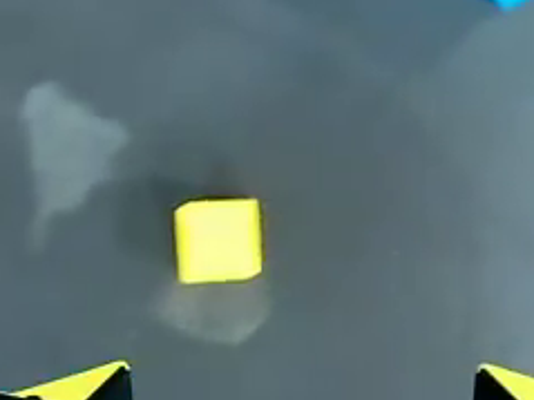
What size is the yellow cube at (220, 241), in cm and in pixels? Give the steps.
Physical size ≈ 3.4 cm
Edges: (175, 241), (260, 241)
Apparent size = 260 − 175 = 85 px
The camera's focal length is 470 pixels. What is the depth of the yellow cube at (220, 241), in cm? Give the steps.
Depth = focal length × physical size ÷ apparent size = 470 × 3.4 ÷ 85 = 18.8 cm
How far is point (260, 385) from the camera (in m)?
0.21
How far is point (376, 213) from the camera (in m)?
0.23
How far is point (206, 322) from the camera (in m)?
0.21
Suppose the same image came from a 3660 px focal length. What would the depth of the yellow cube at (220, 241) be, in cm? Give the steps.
Depth = focal length × physical size ÷ apparent size = 3660 × 3.4 ÷ 85 = 146.4 cm
